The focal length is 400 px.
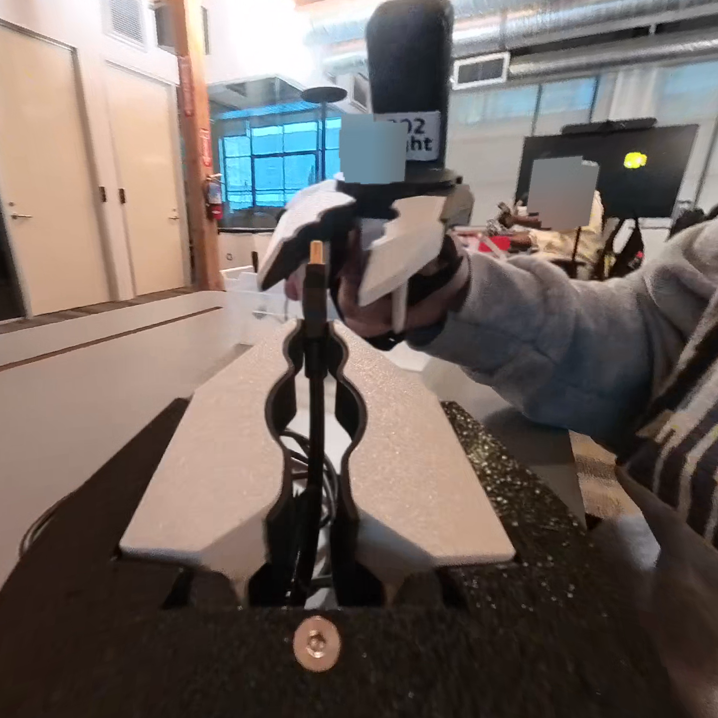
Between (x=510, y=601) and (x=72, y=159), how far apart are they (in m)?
4.979

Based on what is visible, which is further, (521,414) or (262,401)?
(521,414)

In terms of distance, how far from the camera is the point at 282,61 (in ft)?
14.651

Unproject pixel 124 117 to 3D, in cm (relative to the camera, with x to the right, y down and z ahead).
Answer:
(-253.7, -259.8, 408.5)

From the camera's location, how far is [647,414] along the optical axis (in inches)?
12.16

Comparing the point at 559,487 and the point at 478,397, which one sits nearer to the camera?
the point at 559,487

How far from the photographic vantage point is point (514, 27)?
14.857 ft

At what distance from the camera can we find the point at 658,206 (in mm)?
4964

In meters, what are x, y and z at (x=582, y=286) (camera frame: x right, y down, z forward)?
(0.173, -0.058, 0.343)

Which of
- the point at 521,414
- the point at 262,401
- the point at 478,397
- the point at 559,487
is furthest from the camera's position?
the point at 478,397

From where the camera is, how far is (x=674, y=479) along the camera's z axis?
24.2cm

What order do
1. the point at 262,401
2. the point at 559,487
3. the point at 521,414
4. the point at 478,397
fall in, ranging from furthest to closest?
the point at 478,397 > the point at 521,414 > the point at 559,487 > the point at 262,401

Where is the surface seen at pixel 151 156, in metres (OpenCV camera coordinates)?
(-2.453, -2.376, 4.491)

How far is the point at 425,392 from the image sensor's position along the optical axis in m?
0.101

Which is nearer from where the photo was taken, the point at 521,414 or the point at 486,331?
the point at 486,331

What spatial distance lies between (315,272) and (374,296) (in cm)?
2.7

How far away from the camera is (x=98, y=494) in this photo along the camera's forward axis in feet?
0.219

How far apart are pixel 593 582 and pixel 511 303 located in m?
0.261

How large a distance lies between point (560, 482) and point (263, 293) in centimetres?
37.9

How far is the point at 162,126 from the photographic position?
14.988ft

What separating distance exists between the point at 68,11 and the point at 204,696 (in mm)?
5326

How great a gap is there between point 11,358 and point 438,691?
60.8 cm

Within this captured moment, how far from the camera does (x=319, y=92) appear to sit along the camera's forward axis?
342.1 centimetres
